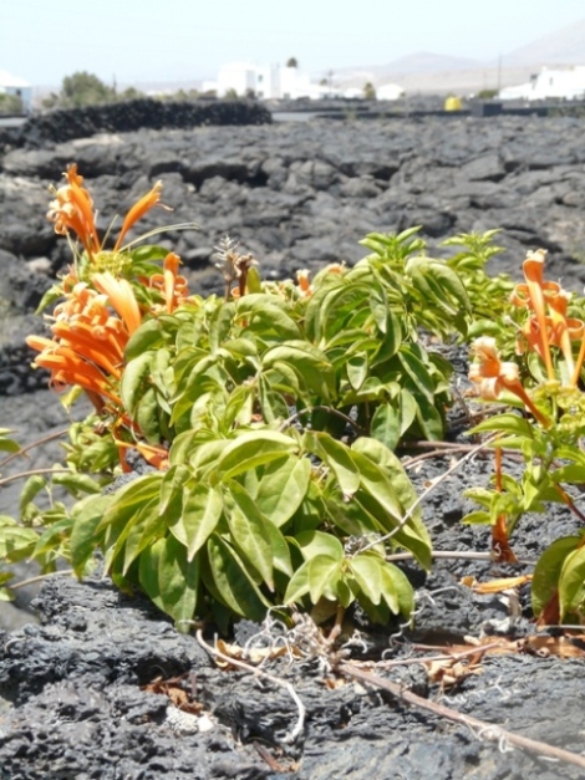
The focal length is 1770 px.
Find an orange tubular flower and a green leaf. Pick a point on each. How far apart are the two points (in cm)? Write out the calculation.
Orange tubular flower: at (539, 304), depth ≈ 92.3 cm
Green leaf: at (391, 496), depth ≈ 89.9 cm
Difference across the image ≈ 12.7 cm
Depth difference = 92.3 - 89.9 = 2.4 cm
Distance = √(difference across the image² + depth difference²) = √(12.7² + 2.4²) = 12.9 cm
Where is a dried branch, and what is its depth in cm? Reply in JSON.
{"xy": [263, 676], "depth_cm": 83.2}
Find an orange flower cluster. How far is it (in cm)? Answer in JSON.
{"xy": [90, 337], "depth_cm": 107.0}
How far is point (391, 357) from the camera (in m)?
1.050
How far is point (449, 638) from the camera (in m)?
0.894
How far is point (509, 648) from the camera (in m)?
0.873
